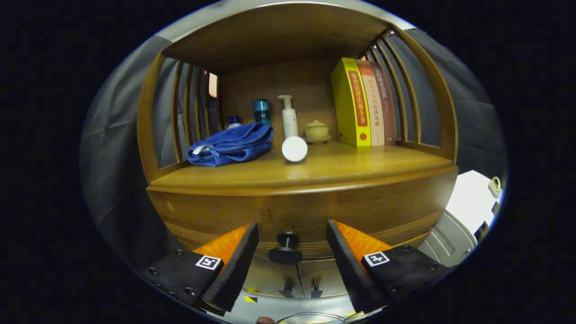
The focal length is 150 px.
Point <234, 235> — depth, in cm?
Approx. 11.5cm.
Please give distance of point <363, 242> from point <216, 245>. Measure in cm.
Approx. 12.3cm.
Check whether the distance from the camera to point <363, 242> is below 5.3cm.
Nope.
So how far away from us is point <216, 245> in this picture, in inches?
Approx. 3.6in.
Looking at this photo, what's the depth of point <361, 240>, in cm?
Approx. 9.5cm.
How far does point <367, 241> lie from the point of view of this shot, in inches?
Approx. 3.6in.
